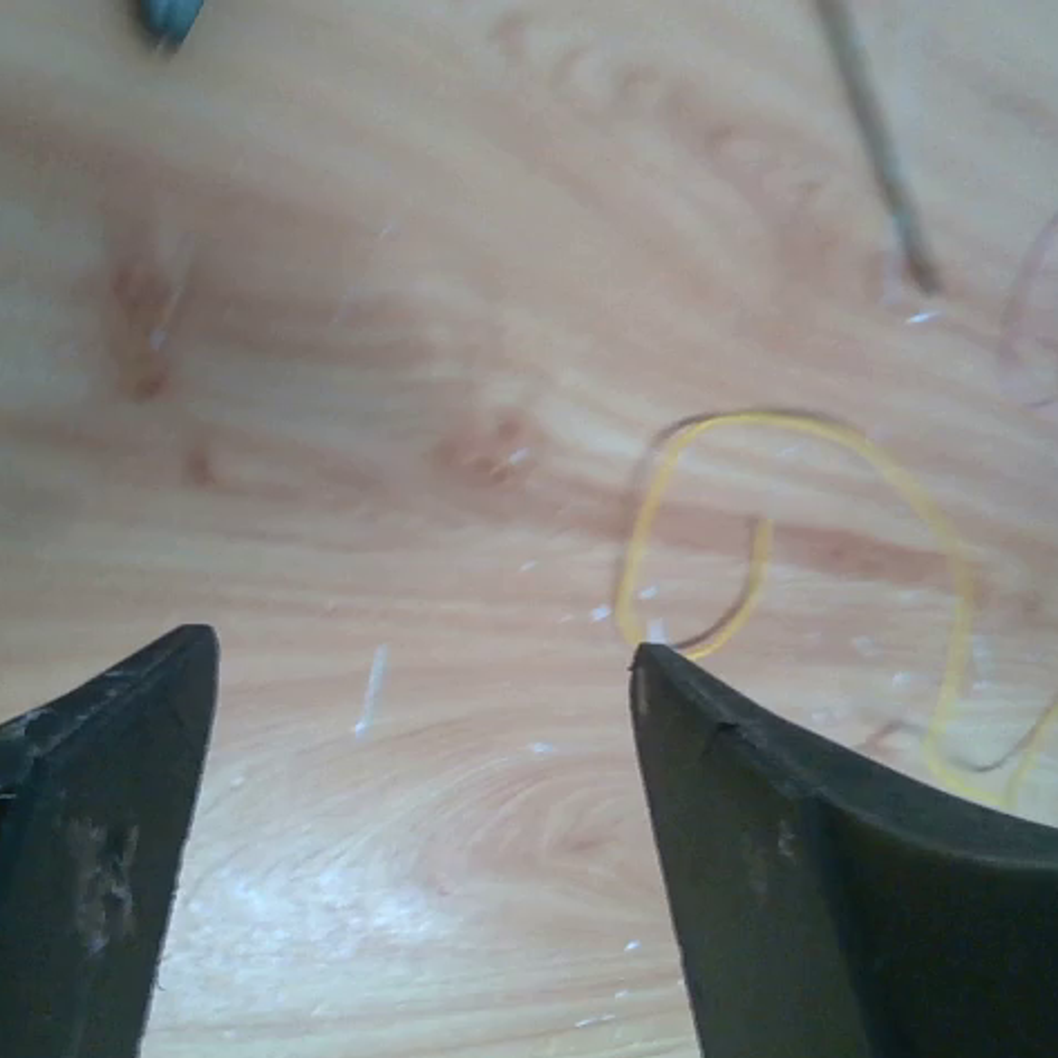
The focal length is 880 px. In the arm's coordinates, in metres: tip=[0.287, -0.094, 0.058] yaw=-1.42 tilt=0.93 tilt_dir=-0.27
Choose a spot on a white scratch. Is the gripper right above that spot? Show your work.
White scratch: pixel (381, 649)
Going straight down, the gripper lands at: (307, 613)
Error right in the image ~ 0.020 m
Error up in the image ~ -0.010 m
Image right, in the arm's axes = (cos(yaw), sin(yaw)) = (cos(-1.42), sin(-1.42)) = (0.150, -0.989)
Image up, in the arm's axes = (-sin(yaw), cos(yaw)) = (0.989, 0.150)
Move = error right * image right + error up * image up = 0.020 * (0.150, -0.989) + (-0.010) * (0.989, 0.150) = (-0.007, -0.021) m
Target = tip + move = (0.287, -0.094) + (-0.007, -0.021) = (0.280, -0.115) m
Length of the move = sqrt((-0.007)**2 + (-0.021)**2) = 0.022 m
Lined up (within 0.02 m)? 0.022 >= 0.02, so no
